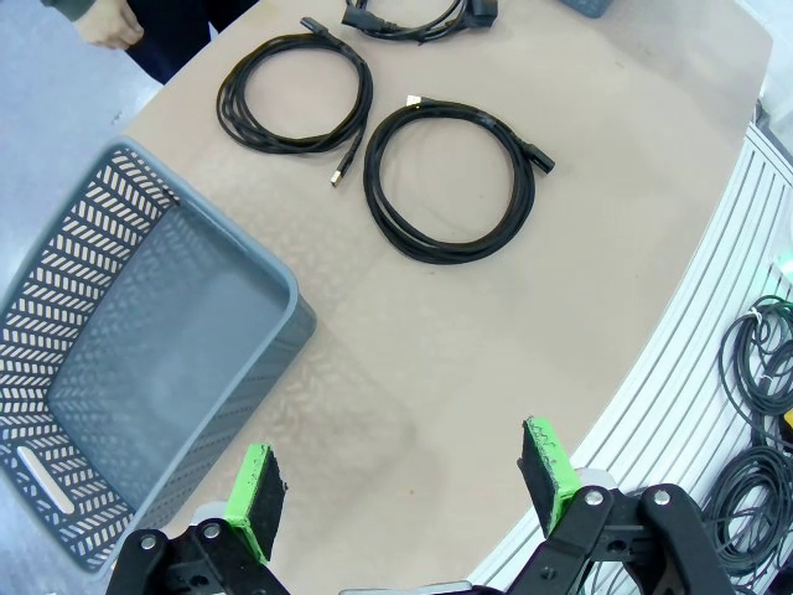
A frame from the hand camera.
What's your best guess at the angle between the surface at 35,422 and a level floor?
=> 89°
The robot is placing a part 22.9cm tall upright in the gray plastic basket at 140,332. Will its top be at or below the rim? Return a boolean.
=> false
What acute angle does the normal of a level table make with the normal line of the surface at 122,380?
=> 1°
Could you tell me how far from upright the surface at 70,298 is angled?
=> 3°
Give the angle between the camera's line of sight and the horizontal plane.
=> 81°
